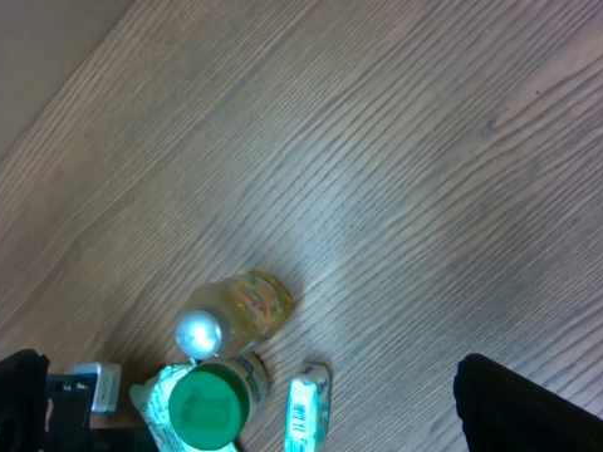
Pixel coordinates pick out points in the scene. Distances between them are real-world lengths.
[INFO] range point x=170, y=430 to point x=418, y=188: 33.7 cm
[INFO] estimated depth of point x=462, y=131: 38.2 cm
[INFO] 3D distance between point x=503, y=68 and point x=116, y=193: 40.6 cm
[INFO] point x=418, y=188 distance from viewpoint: 38.7 cm
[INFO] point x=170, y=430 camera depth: 39.4 cm
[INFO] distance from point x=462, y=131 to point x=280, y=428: 33.2 cm
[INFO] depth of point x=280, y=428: 40.4 cm
